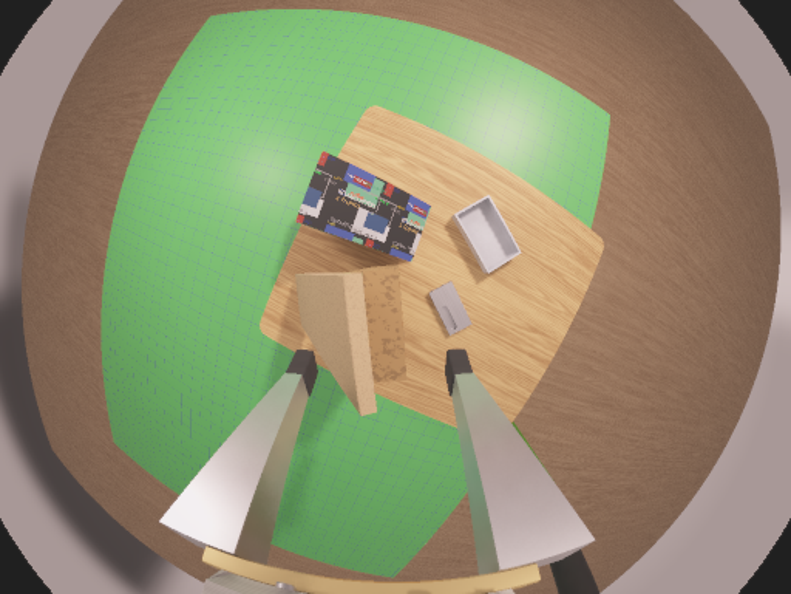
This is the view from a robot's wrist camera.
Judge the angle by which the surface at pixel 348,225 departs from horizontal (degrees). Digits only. 37
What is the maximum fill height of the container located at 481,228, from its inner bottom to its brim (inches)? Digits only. 0.7
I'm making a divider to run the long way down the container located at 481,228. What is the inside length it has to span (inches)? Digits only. 3.1
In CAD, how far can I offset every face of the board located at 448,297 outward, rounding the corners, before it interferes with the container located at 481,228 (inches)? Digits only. 1.7
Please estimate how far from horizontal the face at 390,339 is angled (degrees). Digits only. 0
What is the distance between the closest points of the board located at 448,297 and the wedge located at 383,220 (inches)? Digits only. 1.7
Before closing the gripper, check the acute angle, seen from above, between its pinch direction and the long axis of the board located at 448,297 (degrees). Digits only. 63
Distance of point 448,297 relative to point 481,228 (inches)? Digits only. 3.9
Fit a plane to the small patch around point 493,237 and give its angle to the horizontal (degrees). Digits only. 1
